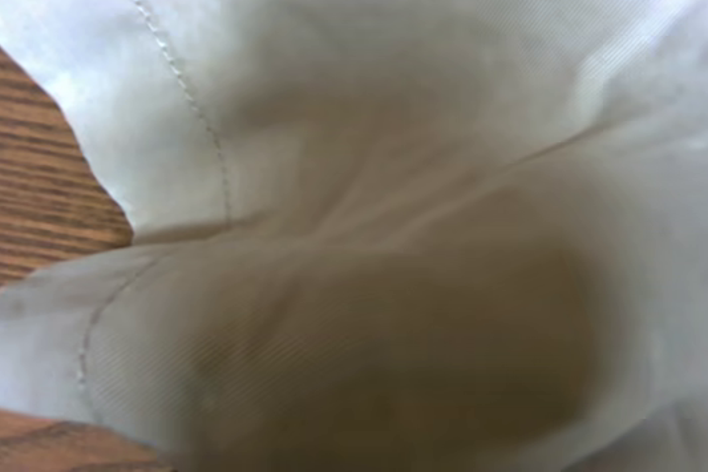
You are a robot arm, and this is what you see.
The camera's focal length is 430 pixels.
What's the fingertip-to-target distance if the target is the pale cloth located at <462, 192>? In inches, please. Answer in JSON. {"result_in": 1.8}
